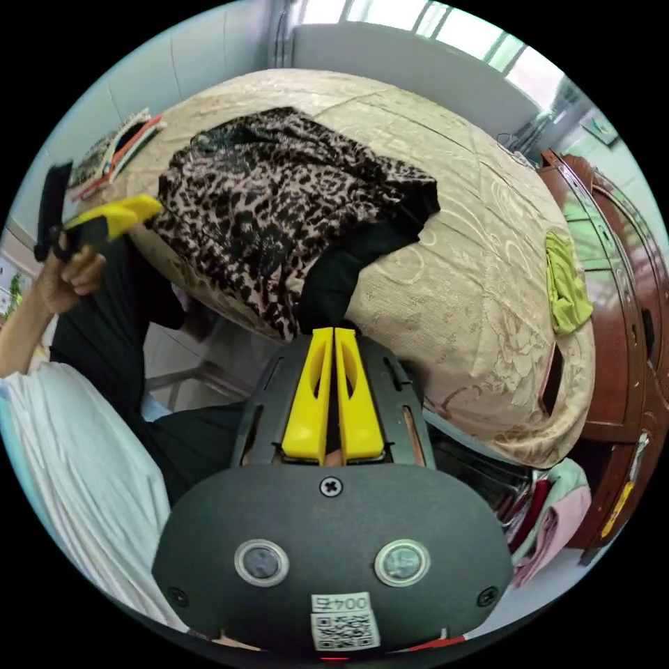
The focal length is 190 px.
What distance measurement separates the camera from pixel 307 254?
11.06 inches

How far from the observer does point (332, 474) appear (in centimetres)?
4.9

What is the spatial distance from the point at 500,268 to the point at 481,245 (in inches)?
2.99

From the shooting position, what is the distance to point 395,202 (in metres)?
0.304

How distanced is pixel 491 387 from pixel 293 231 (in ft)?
1.535

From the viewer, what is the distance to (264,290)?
284 mm

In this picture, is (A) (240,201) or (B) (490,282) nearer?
(A) (240,201)

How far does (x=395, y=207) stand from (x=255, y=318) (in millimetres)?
332

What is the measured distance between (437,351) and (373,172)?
0.369 metres

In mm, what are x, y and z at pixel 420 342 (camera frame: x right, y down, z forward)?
(136, 4, 294)

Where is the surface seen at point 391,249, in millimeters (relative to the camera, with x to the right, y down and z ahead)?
(97, -157, 308)

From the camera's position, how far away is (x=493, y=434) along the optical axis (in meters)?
0.358

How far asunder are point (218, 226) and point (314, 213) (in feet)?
0.562

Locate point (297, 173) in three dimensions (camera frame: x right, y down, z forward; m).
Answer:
(-0.081, -0.348, 0.313)

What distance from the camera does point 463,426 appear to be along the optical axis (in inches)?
15.25

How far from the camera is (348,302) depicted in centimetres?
28.2

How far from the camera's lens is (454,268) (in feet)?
1.075

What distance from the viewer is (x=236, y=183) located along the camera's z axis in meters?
0.272

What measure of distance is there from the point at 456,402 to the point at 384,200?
16.76 inches
